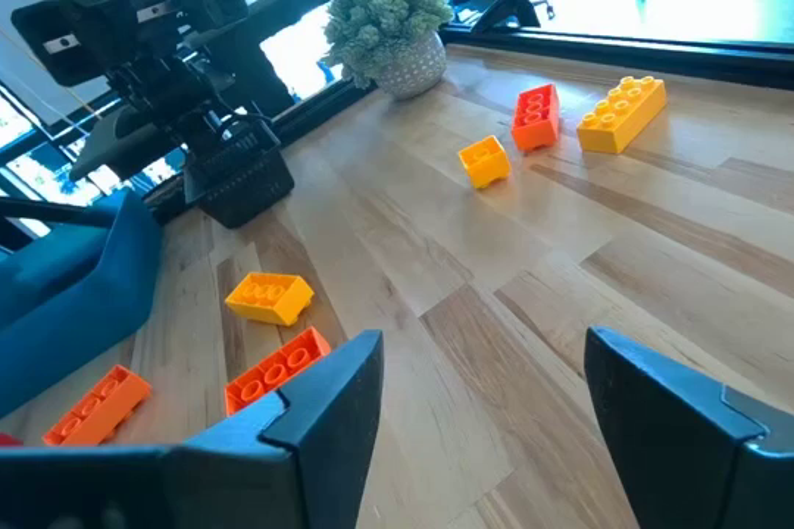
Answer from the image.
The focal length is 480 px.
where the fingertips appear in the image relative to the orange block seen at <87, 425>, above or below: Above.
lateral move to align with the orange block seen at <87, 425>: Left by 25.8 cm.
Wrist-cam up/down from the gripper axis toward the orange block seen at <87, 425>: Down.
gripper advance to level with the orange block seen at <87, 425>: 17.0 cm.
